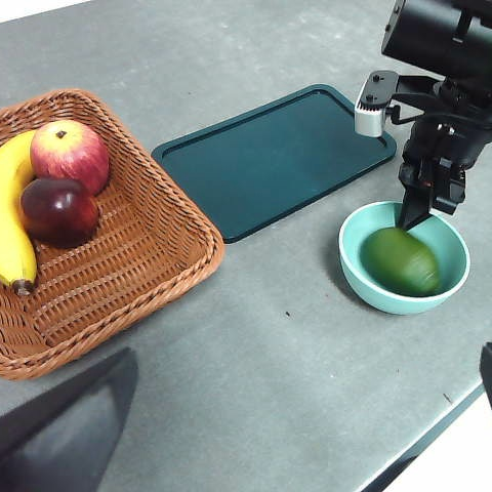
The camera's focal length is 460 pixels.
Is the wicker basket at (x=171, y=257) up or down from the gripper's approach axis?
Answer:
Down
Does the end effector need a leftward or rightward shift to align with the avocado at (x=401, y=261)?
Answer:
Right
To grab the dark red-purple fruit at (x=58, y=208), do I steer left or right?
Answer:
Left
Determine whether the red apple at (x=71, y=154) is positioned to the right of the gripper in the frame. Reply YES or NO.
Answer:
NO
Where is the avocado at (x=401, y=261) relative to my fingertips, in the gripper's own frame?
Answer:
8.1 centimetres to the right, 9.1 centimetres down, 28.8 centimetres forward
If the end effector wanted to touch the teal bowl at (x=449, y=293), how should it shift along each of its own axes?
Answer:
11.7 centimetres to the right, 10.7 centimetres down, 25.5 centimetres forward
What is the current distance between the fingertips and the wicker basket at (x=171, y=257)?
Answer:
35.6 centimetres
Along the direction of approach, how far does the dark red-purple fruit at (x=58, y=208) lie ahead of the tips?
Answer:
28.9 centimetres
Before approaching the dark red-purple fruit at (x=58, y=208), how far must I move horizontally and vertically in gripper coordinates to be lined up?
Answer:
22.1 centimetres to the left, 4.1 centimetres down
